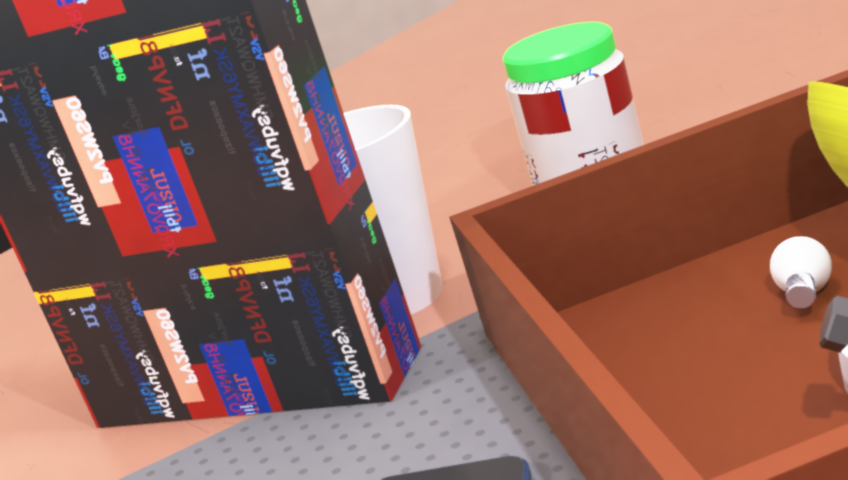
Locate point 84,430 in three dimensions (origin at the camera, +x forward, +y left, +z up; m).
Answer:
(0.705, 0.202, -0.113)

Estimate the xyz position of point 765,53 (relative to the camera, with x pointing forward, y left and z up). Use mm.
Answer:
(969, -279, 153)

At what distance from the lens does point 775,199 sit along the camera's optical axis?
26.31 inches

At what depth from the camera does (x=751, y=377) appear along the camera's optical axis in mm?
547

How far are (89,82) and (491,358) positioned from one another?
0.253 m

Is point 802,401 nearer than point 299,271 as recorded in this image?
Yes

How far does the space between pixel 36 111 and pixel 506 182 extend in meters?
0.373

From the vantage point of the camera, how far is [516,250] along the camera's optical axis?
0.642 m

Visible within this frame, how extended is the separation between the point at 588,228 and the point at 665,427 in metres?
0.149

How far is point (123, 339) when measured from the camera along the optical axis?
662 millimetres

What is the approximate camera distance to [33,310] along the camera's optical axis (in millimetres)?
920

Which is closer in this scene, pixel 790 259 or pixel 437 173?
pixel 790 259

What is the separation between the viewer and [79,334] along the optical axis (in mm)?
670

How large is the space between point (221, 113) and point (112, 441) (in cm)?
22.1

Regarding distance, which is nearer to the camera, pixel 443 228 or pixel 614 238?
pixel 614 238

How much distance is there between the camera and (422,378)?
2.106ft

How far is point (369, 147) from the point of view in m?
0.667
